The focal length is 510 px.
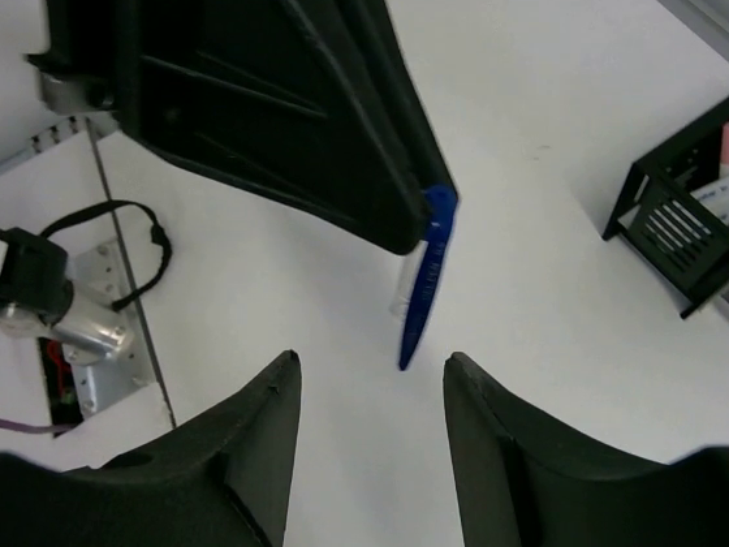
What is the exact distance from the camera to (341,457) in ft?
1.550

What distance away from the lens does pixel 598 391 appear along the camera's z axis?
44.2 cm

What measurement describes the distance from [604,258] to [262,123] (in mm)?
441

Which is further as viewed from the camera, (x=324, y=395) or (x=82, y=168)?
(x=82, y=168)

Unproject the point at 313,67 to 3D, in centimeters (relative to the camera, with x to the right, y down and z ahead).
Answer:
(-1.1, -4.6, 11.6)

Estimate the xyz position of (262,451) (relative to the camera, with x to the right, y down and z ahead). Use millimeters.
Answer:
(-19, 33, 96)

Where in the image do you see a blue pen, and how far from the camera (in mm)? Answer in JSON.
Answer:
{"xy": [423, 284], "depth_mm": 125}

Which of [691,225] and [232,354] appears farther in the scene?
[232,354]

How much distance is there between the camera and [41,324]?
1.587ft

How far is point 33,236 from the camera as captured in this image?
466 millimetres

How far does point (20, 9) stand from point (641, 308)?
77.5cm

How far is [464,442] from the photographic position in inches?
4.49

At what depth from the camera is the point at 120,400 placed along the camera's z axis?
54.6 centimetres

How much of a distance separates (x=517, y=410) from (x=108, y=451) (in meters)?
0.543

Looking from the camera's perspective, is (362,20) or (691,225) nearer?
(362,20)

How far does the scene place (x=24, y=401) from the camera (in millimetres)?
573

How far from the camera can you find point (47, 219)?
67.1 cm

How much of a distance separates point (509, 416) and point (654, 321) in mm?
431
